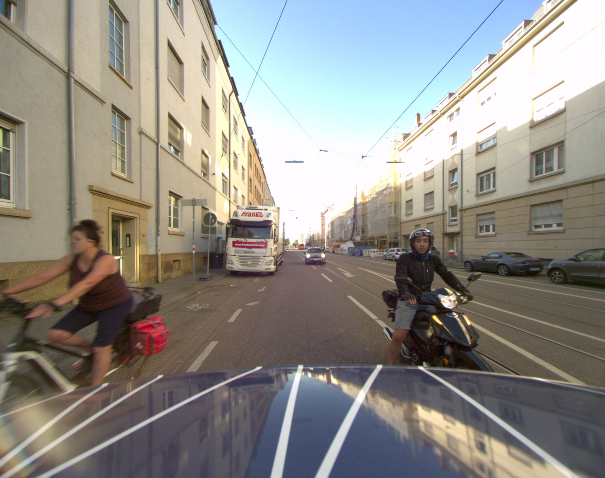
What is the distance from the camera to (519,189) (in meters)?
15.3

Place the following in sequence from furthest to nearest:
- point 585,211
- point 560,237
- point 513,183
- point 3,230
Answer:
point 513,183 > point 560,237 > point 585,211 > point 3,230

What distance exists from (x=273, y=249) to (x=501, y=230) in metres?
16.1

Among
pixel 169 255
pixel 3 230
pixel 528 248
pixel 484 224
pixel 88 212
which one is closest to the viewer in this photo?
pixel 3 230

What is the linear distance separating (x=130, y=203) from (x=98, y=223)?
1341mm

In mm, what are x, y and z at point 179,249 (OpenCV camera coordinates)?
(-5820, 500, 11004)

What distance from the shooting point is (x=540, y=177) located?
14262 millimetres

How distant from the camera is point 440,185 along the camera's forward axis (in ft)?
76.3

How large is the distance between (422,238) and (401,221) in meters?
5.30

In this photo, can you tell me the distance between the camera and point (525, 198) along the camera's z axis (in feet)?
48.8

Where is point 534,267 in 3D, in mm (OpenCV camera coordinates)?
(11185, 1379, 11301)

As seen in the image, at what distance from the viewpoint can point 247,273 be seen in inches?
446

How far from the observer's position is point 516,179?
50.9 ft

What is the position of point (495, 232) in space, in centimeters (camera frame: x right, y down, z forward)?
(1418, -43, 1733)

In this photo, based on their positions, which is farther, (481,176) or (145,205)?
(481,176)

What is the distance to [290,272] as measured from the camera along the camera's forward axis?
14.5 meters

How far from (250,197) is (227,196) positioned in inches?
437

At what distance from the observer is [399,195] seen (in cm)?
3127

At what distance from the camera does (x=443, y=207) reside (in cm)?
2282

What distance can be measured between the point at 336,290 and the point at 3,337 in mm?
7960

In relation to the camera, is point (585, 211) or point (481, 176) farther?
point (481, 176)

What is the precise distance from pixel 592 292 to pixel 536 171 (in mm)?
9279
